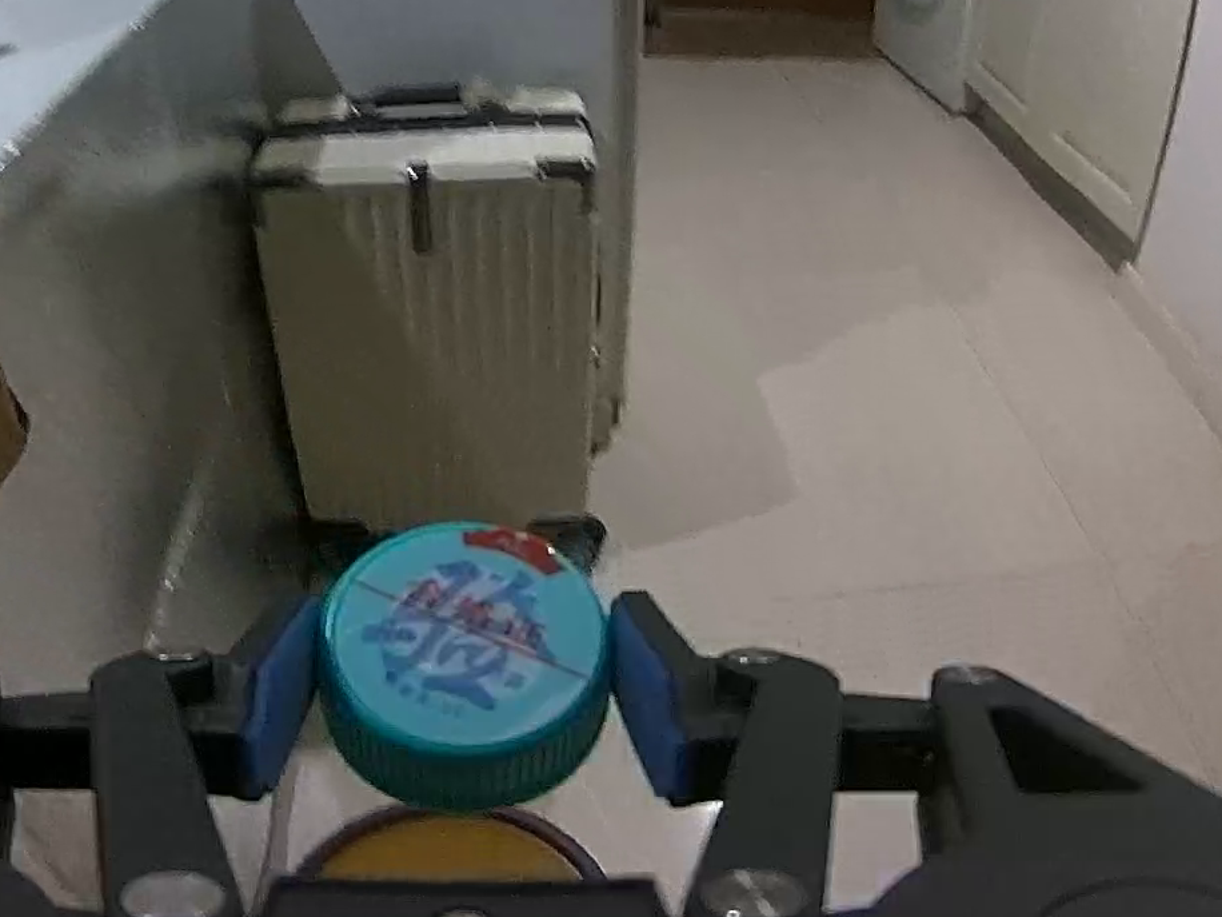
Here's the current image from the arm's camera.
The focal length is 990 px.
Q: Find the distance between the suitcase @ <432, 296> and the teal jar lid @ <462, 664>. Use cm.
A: 89.8
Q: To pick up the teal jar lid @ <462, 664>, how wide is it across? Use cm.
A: 3.7
